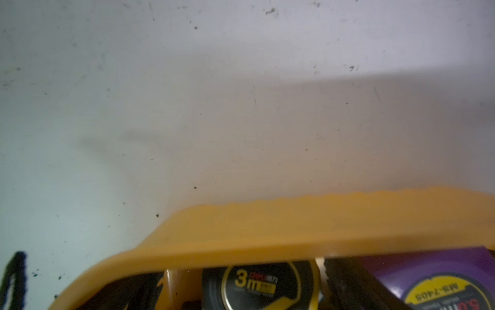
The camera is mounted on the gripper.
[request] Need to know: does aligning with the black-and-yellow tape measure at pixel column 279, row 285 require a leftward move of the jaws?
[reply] No
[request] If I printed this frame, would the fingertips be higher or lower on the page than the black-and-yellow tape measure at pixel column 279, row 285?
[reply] Higher
